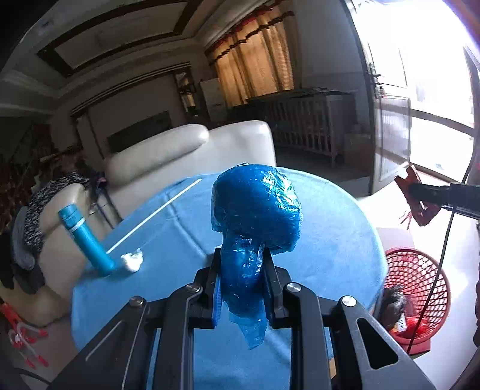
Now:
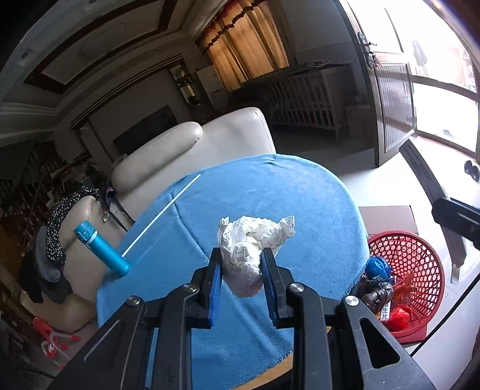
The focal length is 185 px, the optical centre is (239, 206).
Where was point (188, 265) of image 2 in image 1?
[187, 271]
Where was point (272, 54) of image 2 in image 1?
[279, 75]
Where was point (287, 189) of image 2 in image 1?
[299, 201]
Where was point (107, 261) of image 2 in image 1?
[90, 255]
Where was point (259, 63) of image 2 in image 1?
[264, 82]
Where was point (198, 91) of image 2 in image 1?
[199, 101]
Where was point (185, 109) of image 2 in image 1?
[182, 118]
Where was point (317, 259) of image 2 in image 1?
[339, 269]
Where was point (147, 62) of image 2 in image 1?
[155, 64]
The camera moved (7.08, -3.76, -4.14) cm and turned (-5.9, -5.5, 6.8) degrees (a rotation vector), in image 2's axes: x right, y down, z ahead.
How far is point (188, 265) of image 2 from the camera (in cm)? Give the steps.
In image 1: (187, 271)
Lens distortion: too large to triangulate
Depth ≈ 43.3 cm
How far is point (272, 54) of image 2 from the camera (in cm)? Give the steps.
In image 1: (279, 75)
Lens distortion: too large to triangulate
Depth ≈ 217.7 cm
